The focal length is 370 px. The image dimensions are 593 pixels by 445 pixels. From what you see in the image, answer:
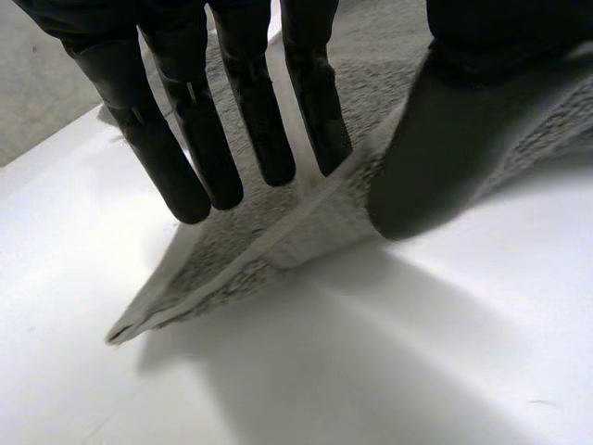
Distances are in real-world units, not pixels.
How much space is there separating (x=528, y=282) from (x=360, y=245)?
64 mm

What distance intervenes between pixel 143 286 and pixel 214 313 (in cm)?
5.7

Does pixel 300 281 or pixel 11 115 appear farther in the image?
pixel 11 115

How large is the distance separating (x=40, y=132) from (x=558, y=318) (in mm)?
648

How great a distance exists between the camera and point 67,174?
1.198 feet

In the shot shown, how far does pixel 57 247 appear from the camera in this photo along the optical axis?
260mm

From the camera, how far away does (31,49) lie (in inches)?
19.58

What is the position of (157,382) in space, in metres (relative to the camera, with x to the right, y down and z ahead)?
(-0.057, 0.064, 0.148)

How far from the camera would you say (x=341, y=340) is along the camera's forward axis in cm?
13.3

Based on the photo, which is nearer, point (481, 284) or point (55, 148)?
point (481, 284)

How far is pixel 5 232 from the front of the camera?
0.322 meters

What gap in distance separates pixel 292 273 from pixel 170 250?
3.27 inches

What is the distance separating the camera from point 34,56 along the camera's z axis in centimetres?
50.2

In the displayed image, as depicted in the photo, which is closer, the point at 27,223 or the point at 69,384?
the point at 69,384

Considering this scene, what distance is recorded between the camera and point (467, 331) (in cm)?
12.0

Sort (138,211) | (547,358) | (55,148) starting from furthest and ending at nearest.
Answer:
(55,148) > (138,211) > (547,358)

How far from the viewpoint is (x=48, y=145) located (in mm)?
499

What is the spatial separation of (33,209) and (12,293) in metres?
0.127

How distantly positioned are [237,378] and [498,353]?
90 millimetres

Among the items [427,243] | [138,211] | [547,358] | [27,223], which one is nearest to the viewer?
[547,358]

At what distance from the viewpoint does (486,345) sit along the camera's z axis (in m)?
0.115

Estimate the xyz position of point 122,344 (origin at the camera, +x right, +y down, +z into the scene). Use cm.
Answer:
(-8.2, 5.6, 17.0)

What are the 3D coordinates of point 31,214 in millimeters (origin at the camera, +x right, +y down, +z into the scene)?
(-243, -10, 329)
